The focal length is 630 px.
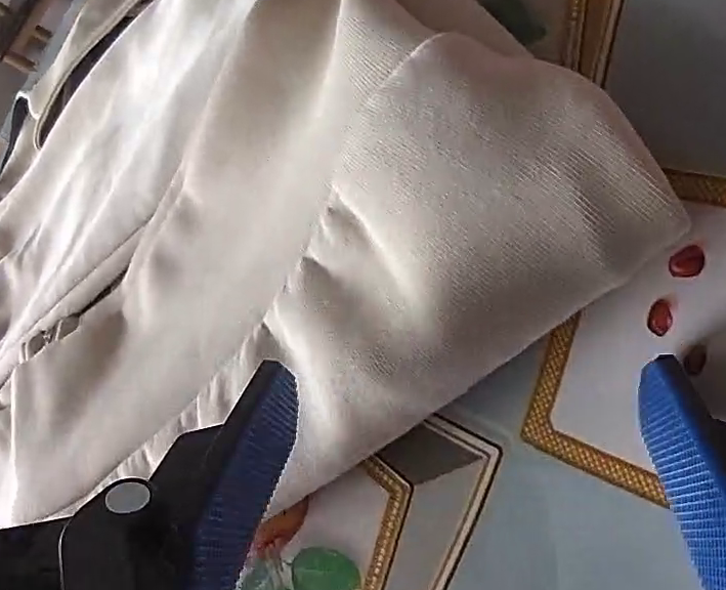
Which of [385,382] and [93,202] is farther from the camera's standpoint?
[93,202]

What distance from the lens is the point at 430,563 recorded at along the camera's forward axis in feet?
0.485

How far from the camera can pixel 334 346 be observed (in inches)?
5.54

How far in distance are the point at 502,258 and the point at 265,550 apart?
4.83 inches

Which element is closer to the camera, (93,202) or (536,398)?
(536,398)

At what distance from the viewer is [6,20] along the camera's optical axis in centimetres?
132.0

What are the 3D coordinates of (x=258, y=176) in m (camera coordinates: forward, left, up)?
(0.175, 0.030, 0.032)

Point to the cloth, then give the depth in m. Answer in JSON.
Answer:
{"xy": [435, 225], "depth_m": 0.124}

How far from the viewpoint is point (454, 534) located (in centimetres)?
14.5

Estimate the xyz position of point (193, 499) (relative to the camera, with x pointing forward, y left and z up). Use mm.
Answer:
(84, 24, -29)

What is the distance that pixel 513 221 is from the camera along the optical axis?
0.117m

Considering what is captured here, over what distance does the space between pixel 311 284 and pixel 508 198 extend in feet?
0.165

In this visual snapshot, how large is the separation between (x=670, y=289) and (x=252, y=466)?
8.8cm

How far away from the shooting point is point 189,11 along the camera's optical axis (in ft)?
0.937

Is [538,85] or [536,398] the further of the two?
[536,398]

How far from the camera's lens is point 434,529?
0.489 feet

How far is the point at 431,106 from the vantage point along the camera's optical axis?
0.122 metres

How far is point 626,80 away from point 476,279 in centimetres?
6.2
